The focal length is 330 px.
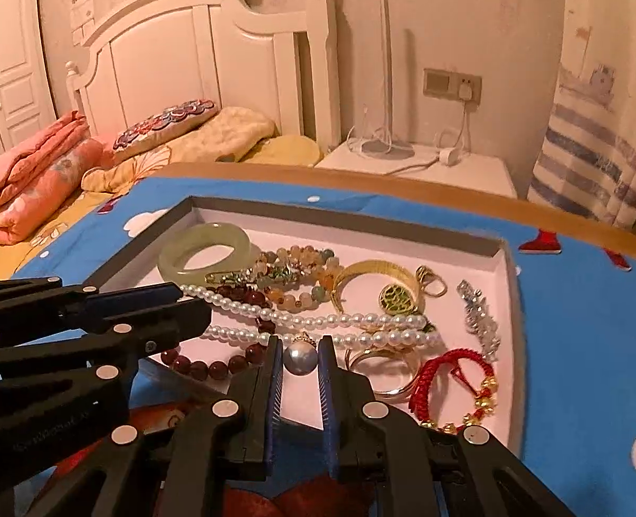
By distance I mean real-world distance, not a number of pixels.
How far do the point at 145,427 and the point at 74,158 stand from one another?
3.800 feet

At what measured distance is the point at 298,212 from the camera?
275 mm

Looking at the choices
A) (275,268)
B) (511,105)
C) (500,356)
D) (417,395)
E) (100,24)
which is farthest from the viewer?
(100,24)

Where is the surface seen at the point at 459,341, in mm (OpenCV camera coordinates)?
(89, 51, 186)

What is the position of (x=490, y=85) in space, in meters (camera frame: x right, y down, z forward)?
(0.508, -0.506, 0.756)

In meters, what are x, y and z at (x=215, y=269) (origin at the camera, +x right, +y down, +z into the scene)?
(-0.073, 0.007, 0.226)

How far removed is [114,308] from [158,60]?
1.363m

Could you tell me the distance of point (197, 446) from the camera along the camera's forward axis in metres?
0.058

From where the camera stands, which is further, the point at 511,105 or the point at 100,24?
the point at 100,24

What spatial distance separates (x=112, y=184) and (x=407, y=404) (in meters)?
1.014

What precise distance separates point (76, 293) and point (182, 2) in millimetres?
1268

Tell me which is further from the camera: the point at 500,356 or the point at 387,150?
the point at 387,150

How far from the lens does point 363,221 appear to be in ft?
0.843

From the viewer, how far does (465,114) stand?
84.3 centimetres

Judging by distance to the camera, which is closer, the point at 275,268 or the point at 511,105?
the point at 275,268

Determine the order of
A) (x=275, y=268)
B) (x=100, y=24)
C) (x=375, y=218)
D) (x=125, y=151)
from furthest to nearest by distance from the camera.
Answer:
(x=100, y=24) > (x=125, y=151) > (x=375, y=218) > (x=275, y=268)

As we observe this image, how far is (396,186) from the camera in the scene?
0.356 metres

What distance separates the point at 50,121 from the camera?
1493 millimetres

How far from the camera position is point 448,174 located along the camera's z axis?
0.753 meters

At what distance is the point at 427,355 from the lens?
0.590 feet

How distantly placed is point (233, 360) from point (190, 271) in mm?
83

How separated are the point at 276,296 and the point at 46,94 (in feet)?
7.900

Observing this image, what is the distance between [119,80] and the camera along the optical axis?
1160 mm
